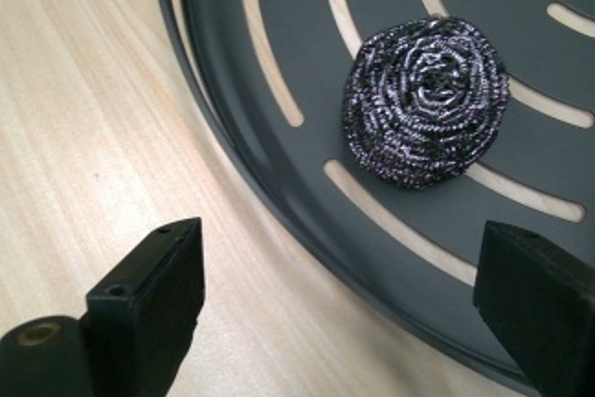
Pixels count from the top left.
Input: Suppose a robot drags the scourer a little to the left. Relative to the image, is that toward the centre or away from the centre?
(a) toward the centre
(b) away from the centre
Output: a
Input: If the robot kept only the left half of the image, would the part of the tray at pixel 555,149 still be visible?
(a) yes
(b) no
Output: b
